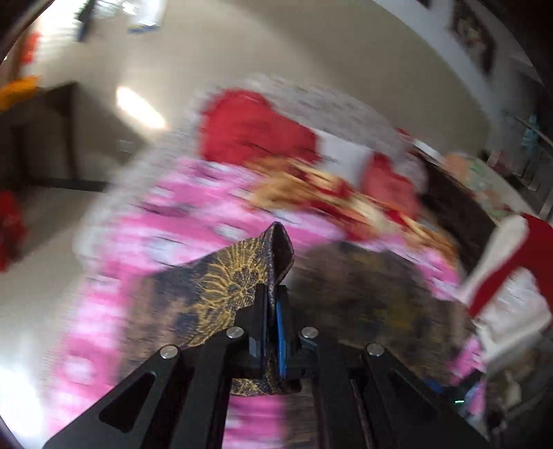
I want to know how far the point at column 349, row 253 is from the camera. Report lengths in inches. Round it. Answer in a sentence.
The distance from the camera to the point at column 349, row 253 comes out to 15 inches.

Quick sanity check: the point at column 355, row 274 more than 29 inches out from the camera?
Nope.

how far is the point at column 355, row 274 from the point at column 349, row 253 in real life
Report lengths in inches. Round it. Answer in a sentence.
The straight-line distance between the point at column 349, row 253 and the point at column 355, row 274 is 2 inches.

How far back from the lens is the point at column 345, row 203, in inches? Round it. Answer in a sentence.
Seen from the camera, the point at column 345, row 203 lies at a depth of 19 inches.

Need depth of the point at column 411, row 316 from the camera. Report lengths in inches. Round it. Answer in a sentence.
Looking through the camera, the point at column 411, row 316 is about 14 inches away.

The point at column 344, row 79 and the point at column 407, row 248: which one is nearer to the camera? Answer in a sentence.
Checking the point at column 344, row 79 against the point at column 407, row 248, the one with less depth is the point at column 407, row 248.

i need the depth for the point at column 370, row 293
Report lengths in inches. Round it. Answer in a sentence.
The distance between the lens and the point at column 370, row 293 is 14 inches.

